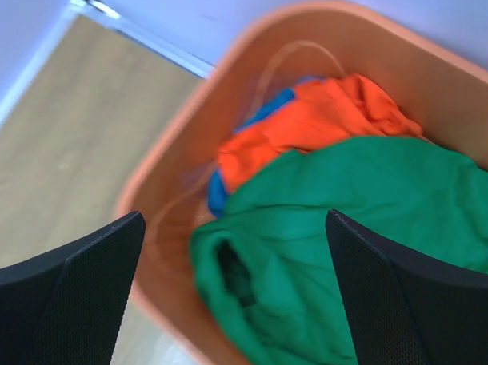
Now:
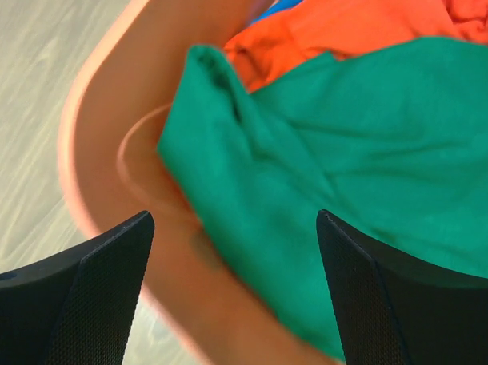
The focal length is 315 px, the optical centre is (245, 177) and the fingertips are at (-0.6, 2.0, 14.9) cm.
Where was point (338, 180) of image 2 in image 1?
[302, 244]
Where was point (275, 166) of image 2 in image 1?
[260, 236]
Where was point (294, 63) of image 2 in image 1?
[271, 158]
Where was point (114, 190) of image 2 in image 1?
[149, 267]
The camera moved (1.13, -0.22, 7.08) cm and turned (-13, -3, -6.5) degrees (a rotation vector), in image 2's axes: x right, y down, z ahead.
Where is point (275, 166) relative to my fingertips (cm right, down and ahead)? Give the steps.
In image 1: (260, 236)
Lens distortion: small
With the camera's turn undone = (260, 236) rotated by (13, 3, 6.5) degrees = (274, 166)
Shift in x = 274 - 275 = -1 px, too small to triangulate
Depth: about 21.6 cm
Right of the camera = (x - centre x) * depth / focal length = (275 - 245) * 21.6 / 315 = 2.1 cm
Down from the camera = (y - centre y) * depth / focal length = (166 - 177) * 21.6 / 315 = -0.8 cm
Offset = (right, down, depth) - fingertips = (2.1, -0.8, 21.6) - (-0.6, 2.0, 14.9) = (2.7, -2.8, 6.7) cm
Would the fingertips close on that exact spot? no
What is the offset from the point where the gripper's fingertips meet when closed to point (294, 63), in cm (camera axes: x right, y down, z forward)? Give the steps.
In image 1: (271, 158)
Lens distortion: small
With the camera's turn undone = (271, 158) rotated by (13, 3, 6.5) degrees = (295, 88)
Shift in y = 88 - 63 = 25 px
Pixels from centre = 88 - 177 = -89 px
Depth = (focal length * move down - pixels from centre * move ahead) / shift = (315 * (-0.22) - (-89) * 7.08) / 25 = (-69.3 - (-630.12)) / 25 = 560.82 / 25 = 22.4 cm
Right of the camera = (x - centre x) * depth / focal length = (294 - 245) * 22.4 / 315 = 3.5 cm
Down from the camera = (y - centre y) * depth / focal length = (63 - 177) * 22.4 / 315 = -8.1 cm
Offset = (right, down, depth) - fingertips = (3.5, -8.1, 22.4) - (-0.6, 2.0, 14.9) = (4.1, -10.1, 7.5) cm
Would the fingertips close on that exact spot? no
